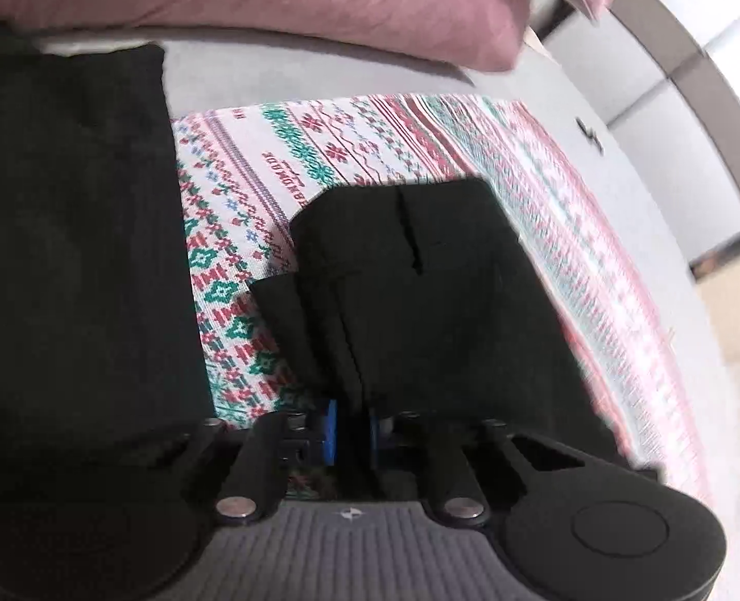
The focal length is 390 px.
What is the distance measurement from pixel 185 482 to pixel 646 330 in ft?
1.638

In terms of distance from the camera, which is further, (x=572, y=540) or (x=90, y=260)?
(x=90, y=260)

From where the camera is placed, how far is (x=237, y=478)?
0.220 feet

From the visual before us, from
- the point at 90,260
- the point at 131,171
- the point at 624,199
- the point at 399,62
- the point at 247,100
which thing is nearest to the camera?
the point at 90,260

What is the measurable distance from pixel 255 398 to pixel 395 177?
0.160 m

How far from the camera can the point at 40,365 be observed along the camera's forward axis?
85mm

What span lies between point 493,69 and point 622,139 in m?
1.686

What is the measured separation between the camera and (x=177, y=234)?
13.8 centimetres

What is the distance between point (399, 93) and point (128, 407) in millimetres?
295

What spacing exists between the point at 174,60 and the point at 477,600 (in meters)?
0.264

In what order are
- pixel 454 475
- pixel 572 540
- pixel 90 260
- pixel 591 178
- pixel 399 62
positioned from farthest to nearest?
1. pixel 591 178
2. pixel 399 62
3. pixel 90 260
4. pixel 454 475
5. pixel 572 540

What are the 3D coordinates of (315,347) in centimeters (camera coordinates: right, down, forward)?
(-2.1, 1.8, 14.7)

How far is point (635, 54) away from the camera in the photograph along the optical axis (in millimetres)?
1253

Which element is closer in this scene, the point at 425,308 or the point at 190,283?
the point at 190,283

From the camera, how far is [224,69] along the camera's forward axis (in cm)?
19.6

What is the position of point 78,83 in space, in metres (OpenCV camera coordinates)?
(-0.133, -0.102, 0.120)

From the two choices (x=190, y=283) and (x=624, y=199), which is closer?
(x=190, y=283)

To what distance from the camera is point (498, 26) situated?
0.934ft

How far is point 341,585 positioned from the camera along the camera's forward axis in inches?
1.68

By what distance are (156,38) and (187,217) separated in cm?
14.6

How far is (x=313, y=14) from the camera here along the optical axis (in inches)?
8.22

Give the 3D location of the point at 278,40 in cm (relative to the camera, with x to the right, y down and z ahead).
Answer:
(-6.6, -19.4, 23.6)

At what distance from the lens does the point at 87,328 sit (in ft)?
0.330
